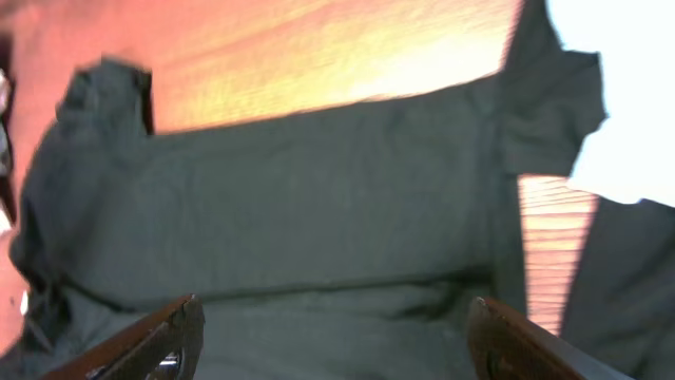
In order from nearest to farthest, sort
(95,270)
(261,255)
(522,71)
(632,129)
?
(632,129) → (522,71) → (261,255) → (95,270)

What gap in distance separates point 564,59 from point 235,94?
0.303 m

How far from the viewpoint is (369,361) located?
30.4 cm

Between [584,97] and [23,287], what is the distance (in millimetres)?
694

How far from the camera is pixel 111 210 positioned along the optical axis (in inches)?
16.80

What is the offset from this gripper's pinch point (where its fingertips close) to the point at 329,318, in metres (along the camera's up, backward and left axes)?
(-0.086, -0.224, 0.004)

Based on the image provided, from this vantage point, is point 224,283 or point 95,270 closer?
point 224,283

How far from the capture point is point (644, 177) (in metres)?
0.228

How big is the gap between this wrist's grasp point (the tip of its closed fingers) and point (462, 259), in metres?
0.216

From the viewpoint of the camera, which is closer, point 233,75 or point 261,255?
point 261,255

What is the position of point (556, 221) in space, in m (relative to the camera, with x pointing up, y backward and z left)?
(-0.025, -0.259, -0.170)

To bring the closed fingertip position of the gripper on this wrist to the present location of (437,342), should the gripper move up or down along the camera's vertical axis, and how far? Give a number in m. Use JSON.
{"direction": "down", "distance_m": 0.094}

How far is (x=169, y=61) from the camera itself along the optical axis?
0.407 metres

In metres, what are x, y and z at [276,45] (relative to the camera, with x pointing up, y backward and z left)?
(0.149, -0.356, 0.060)

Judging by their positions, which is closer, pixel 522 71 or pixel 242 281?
pixel 522 71

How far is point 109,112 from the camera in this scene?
420 millimetres

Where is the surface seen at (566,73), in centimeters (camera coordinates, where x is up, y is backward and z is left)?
(8.6, -25.2, -17.3)

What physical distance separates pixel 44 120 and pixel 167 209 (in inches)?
10.56

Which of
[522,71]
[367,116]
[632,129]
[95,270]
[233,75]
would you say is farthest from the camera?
[95,270]

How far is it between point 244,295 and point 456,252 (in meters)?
0.214

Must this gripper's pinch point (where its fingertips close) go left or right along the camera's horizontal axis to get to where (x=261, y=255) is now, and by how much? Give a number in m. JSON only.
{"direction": "left", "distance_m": 0.074}

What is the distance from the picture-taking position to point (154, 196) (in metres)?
0.403

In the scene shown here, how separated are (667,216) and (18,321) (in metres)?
0.736

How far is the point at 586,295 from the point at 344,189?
20.5 centimetres

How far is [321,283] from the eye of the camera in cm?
32.3

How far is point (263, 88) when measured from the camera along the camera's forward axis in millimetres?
359

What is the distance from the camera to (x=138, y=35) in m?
0.428
